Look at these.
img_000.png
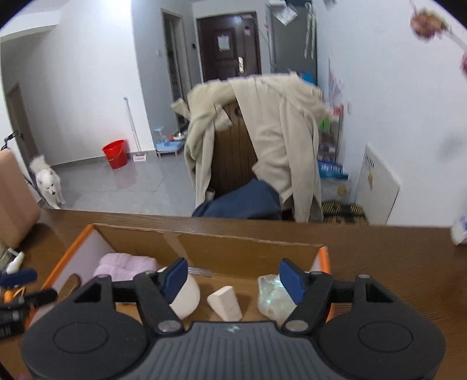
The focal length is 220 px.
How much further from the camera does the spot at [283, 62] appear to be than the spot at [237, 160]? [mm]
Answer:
1249 millimetres
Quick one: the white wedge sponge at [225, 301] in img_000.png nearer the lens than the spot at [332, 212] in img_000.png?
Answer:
Yes
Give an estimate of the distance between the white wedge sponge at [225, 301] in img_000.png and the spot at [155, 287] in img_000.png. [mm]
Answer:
161 millimetres
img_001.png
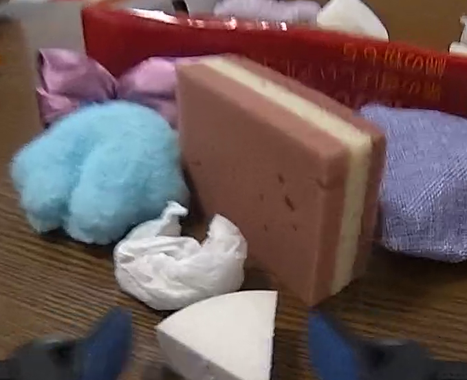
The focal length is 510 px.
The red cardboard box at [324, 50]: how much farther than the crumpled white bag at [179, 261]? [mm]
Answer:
92 millimetres
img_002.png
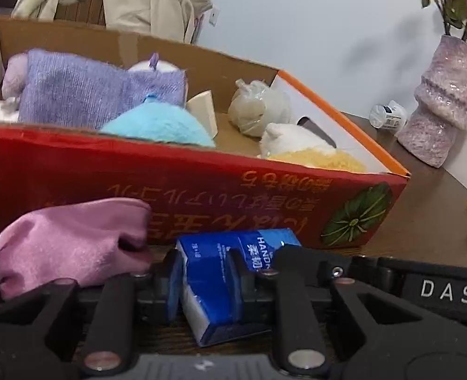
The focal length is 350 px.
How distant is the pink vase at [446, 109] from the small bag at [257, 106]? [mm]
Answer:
416 millimetres
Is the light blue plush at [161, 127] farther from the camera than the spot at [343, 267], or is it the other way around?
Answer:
The light blue plush at [161, 127]
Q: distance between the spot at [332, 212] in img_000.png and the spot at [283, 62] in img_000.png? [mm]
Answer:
2038 millimetres
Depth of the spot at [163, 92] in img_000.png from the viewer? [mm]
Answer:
2572 millimetres
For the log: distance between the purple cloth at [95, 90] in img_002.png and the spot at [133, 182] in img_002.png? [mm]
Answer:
117 millimetres
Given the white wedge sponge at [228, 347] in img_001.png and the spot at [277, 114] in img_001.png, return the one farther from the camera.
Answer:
The spot at [277, 114] in img_001.png
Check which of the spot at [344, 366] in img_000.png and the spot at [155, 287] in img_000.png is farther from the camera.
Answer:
The spot at [155, 287] in img_000.png
